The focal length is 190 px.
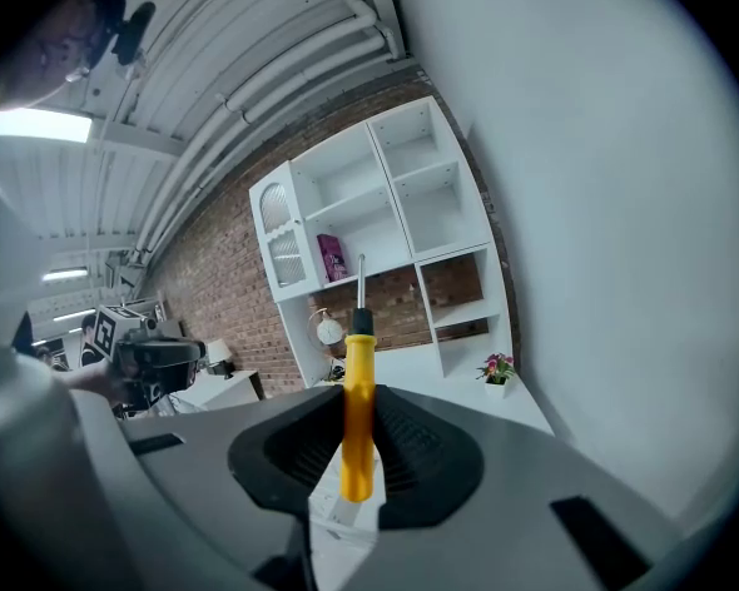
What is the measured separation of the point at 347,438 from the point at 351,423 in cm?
1.0

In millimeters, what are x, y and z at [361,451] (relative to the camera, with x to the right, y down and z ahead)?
(-5, 95, 96)

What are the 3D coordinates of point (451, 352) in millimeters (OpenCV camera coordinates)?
(429, 297, 921)

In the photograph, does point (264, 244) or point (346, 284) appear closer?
point (264, 244)

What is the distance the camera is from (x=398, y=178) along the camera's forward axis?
25.97 inches

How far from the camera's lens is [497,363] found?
1.743ft

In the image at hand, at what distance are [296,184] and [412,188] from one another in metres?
0.555

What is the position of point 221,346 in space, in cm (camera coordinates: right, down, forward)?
(-137.3, 47.0, 144.4)

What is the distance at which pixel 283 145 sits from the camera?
3.763 ft

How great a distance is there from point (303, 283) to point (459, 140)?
1.158 metres

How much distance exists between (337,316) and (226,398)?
3.895ft

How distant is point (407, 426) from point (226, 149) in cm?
209.8

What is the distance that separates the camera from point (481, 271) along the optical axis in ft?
2.535

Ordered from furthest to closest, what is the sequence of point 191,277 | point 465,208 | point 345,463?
point 191,277, point 465,208, point 345,463

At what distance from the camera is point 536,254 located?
579 mm

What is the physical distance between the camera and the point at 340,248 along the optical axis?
1.026m

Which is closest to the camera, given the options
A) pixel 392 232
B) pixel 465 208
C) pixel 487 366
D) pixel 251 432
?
pixel 251 432

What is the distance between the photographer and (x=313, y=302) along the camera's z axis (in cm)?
124.5

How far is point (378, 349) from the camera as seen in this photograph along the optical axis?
3.794 feet

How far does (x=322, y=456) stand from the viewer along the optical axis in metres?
0.078

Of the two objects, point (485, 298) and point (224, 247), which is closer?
point (485, 298)

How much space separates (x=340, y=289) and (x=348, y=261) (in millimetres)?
217

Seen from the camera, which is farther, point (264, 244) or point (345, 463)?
point (264, 244)
